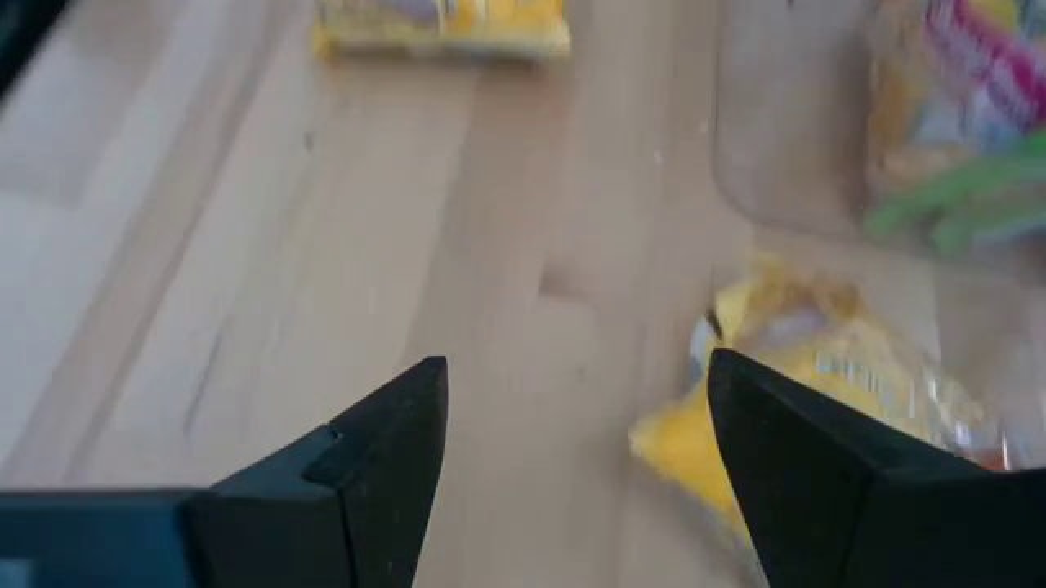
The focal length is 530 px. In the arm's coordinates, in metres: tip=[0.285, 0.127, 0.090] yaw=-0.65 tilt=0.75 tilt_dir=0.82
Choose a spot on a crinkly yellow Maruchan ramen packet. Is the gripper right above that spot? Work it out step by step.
Crinkly yellow Maruchan ramen packet: at (487, 26)
Going straight down, the gripper lands at: (526, 440)
Gap right in the image ≈ -0.020 m
Gap up in the image ≈ 0.171 m
Image right, in the arm's axes = (cos(yaw), sin(yaw)) = (cos(-0.65), sin(-0.65)) = (0.796, -0.605)
Image up, in the arm's axes = (-sin(yaw), cos(yaw)) = (0.605, 0.796)
Move = gap right × image right + gap up × image up = -0.020 × (0.796, -0.605) + 0.171 × (0.605, 0.796) = (0.088, 0.148) m
Goal = tip + move = (0.285, 0.127) + (0.088, 0.148) = (0.373, 0.275) m
Distance to move = √(0.088² + 0.148²) = 0.172 m
Lined up (within 0.02 m)? 0.172 ≥ 0.02, so no
